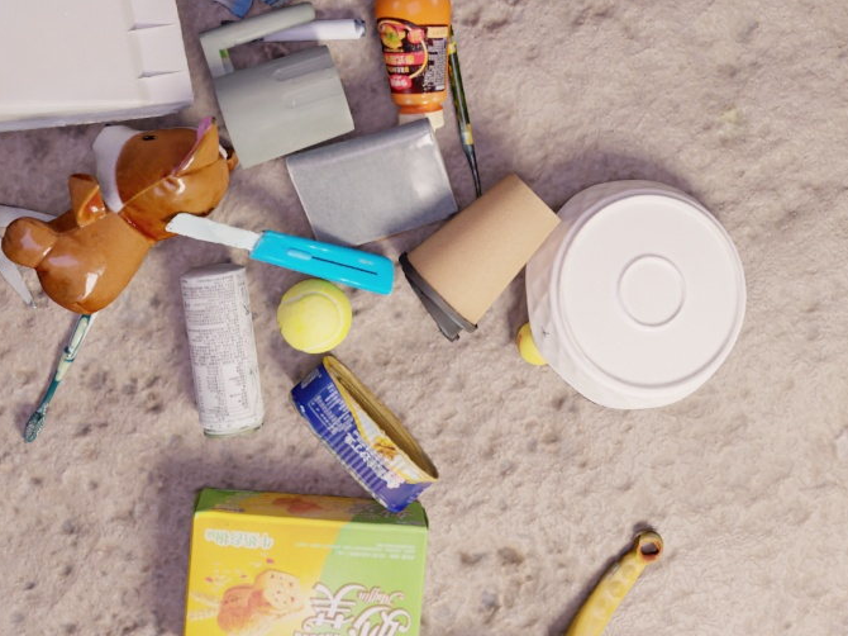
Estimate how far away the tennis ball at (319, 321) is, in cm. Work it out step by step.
Opposite edges: (314, 278), (314, 354)
Real size across the line of sight ≈ 6.7 cm
Size in the image = 354 - 278 = 76 px
Focal length ≈ 1160 px
Distance = focal length · real size / size in the image = 1160 · 6.7 / 76 = 102.3 cm
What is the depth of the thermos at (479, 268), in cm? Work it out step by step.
Opposite edges: (423, 305), (550, 208)
Real size across the line of sight ≈ 13.9 cm
Size in the image = √((550 - 423)² + (305 - 208)²) = 160 px
Distance = focal length · real size / size in the image = 1160 · 13.9 / 160 = 100.8 cm
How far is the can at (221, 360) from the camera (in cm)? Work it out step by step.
Opposite edges: (210, 265), (234, 434)
Real size across the line of sight ≈ 15.1 cm
Size in the image = √((234 - 210)² + (434 - 265)²) = 171 px
Distance = focal length · real size / size in the image = 1160 · 15.1 / 171 = 102.4 cm
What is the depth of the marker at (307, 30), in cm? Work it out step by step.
Opposite edges: (266, 36), (366, 32)
Real size across the line of sight ≈ 8.9 cm
Size in the image = √((366 - 266)² + (36 - 32)²) = 100 px
Distance = focal length · real size / size in the image = 1160 · 8.9 / 100 = 103.2 cm
